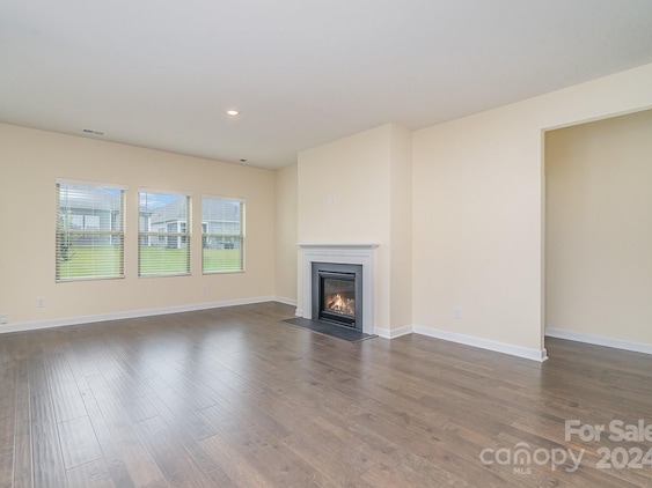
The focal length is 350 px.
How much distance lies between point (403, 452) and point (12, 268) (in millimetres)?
5408

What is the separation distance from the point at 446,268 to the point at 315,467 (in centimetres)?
327

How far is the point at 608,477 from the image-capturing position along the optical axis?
1862 mm

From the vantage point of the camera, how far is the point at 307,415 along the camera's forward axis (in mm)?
2438

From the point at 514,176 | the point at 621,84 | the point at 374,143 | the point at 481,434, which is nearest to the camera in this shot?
the point at 481,434

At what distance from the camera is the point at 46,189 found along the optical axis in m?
4.83

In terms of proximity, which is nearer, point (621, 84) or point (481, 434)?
point (481, 434)

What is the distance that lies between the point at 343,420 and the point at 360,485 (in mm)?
649

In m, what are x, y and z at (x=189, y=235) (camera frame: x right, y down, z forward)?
(-2.50, -0.16, 6.27)

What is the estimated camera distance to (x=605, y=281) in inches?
167

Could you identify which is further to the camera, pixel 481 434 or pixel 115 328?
pixel 115 328

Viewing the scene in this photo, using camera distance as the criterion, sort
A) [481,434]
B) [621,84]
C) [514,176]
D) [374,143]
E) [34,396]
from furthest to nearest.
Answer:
1. [374,143]
2. [514,176]
3. [621,84]
4. [34,396]
5. [481,434]

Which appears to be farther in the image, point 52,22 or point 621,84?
point 621,84

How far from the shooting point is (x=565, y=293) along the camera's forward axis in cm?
454

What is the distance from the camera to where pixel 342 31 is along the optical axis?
2.62 meters

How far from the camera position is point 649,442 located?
2.21 meters

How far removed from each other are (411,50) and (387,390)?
281cm

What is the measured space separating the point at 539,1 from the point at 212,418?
3554 millimetres

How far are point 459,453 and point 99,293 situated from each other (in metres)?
5.38

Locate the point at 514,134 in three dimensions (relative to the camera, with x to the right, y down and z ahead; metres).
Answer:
(2.09, -1.22, 3.95)

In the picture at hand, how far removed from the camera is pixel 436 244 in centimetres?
468

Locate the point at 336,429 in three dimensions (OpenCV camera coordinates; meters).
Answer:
(0.06, 1.21, 2.26)

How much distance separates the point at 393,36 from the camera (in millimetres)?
2692
